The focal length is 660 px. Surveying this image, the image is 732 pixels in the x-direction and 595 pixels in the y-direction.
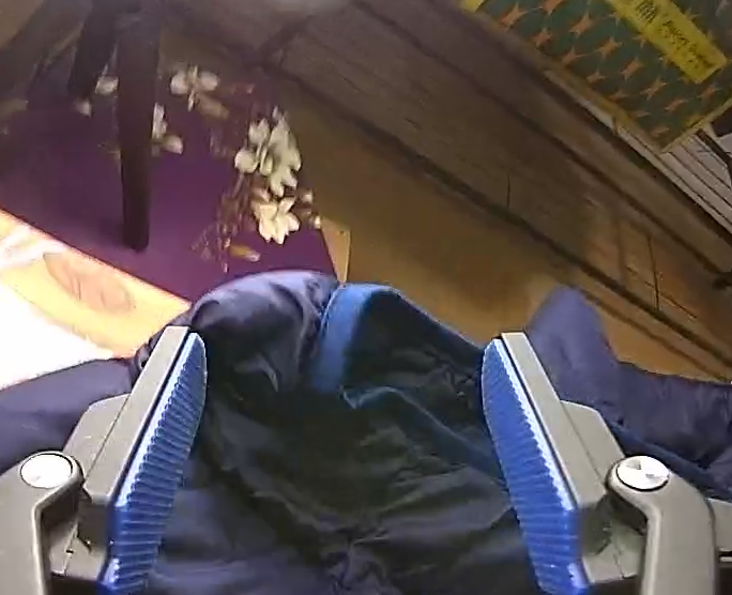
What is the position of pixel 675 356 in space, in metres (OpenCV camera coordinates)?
(0.547, 0.122, 1.082)

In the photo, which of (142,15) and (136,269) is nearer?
(142,15)

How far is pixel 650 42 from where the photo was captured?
0.61 meters

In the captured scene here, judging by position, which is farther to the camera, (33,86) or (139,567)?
(33,86)

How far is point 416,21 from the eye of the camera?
3.011ft

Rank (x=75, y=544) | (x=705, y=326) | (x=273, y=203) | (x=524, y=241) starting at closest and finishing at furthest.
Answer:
(x=75, y=544), (x=273, y=203), (x=524, y=241), (x=705, y=326)

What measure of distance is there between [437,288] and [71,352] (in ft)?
2.09

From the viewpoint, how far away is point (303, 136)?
2.491ft

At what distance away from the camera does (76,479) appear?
7.3 centimetres

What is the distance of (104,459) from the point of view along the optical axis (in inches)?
3.07

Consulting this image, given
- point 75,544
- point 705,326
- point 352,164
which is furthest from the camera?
point 705,326

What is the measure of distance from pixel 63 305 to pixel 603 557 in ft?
0.62

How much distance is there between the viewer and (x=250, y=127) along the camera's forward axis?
0.46 metres

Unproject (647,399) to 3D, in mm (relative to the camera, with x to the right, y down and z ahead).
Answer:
(150, 59, 330)

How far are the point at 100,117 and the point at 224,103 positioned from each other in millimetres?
107

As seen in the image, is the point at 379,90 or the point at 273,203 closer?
the point at 273,203

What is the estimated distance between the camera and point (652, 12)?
0.58 meters

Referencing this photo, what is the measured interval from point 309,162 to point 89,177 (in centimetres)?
41.3

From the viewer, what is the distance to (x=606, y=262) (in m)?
1.06

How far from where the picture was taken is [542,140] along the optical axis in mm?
1065

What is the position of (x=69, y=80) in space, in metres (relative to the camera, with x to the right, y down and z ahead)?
(-0.186, -0.130, 0.365)

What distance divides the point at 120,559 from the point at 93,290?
16.5 centimetres

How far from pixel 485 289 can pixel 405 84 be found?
31.4cm
